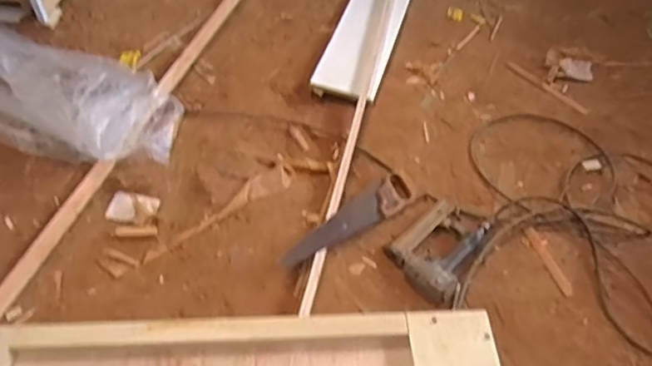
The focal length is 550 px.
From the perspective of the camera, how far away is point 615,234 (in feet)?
3.95

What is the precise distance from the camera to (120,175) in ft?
3.98

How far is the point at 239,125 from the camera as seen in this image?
4.488 feet

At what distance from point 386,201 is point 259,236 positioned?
28.8cm

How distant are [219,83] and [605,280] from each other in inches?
41.48

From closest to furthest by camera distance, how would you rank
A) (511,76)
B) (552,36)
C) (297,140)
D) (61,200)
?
(61,200)
(297,140)
(511,76)
(552,36)

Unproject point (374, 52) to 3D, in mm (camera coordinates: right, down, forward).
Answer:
(137, -366, 1533)

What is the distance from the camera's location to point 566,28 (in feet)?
6.16

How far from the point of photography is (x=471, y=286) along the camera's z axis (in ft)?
3.62

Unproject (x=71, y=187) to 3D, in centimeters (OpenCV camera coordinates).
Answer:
(-56.6, 1.0, 121.0)

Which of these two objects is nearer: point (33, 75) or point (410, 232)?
point (410, 232)

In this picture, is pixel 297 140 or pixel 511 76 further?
pixel 511 76

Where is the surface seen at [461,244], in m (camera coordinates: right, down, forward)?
(0.282, 0.128, 1.137)

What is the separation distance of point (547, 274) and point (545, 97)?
24.62 inches

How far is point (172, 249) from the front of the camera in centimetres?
111.9

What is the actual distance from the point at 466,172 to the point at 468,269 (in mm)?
286

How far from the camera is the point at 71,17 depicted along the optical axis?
1603mm

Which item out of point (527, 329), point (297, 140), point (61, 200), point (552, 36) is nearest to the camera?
point (527, 329)

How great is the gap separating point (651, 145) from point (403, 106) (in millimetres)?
647

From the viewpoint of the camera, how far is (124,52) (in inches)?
59.61

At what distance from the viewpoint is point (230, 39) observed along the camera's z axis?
1636 mm

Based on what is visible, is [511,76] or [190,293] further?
[511,76]

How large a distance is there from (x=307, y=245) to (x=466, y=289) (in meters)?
0.34
